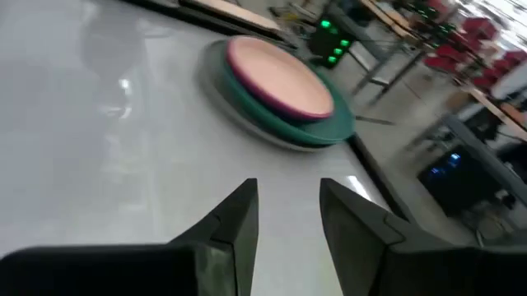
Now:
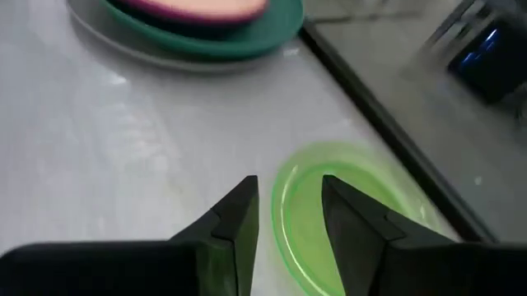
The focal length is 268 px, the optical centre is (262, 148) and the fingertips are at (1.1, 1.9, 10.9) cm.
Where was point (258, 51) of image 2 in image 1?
[320, 142]
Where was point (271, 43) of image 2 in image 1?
[331, 141]
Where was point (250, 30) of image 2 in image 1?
[316, 127]
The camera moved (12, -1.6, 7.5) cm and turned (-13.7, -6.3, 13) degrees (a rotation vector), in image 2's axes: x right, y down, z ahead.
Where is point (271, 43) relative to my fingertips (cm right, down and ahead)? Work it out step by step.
Same point in image 1: (331, 141)
Lens distortion: small
With the camera's turn undone = (331, 141) rotated by (13.7, 6.3, -13) degrees = (356, 54)
Parallax in x = 356 - 271 = 85 px
Pixels from centre = 356 - 262 = 94 px
Depth = (focal length * move right - pixels from centre * move ahead) / parallax = (268 * 12 - 94 * 7.5) / 85 = (3216 - 705) / 85 = 2511 / 85 = 29.5 cm
Right of the camera = (x - centre x) * depth / focal length = (271 - 262) * 29.5 / 268 = 1.0 cm
Down from the camera = (y - centre y) * depth / focal length = (43 - 148) * 29.5 / 268 = -11.6 cm
From the fingertips = (right, down, depth) - fingertips = (1.0, -11.6, 29.5) - (1.1, 1.9, 10.9) = (-0.1, -13.5, 18.6) cm
Between the fingers? no
